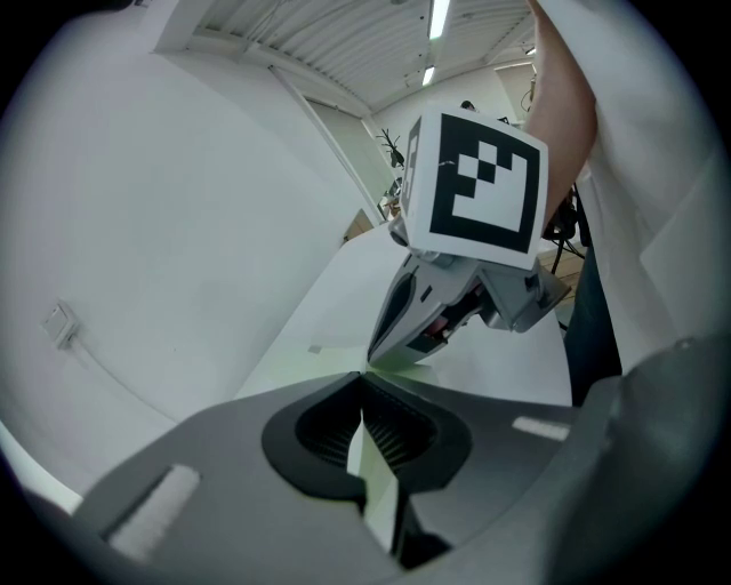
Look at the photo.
So how far away from us is the point at (218, 242) in this picture? In metres, please. 0.459 m
So how far away from us is the point at (334, 232) in this picture? In metres, please. 1.002 m
So how far away from us is the point at (336, 197) in this picture? In metres, please. 1.148 m
So how far away from us is the point at (370, 198) in this picture? In metres, please. 1.672 m
So how far away from us is the point at (472, 360) in this picture? In metres, please. 0.184 m
So how far away from us is the point at (366, 238) in this picture? In metres, please. 0.664 m
What's the distance to the point at (340, 129) from the camera position? In metres, please. 2.289 m
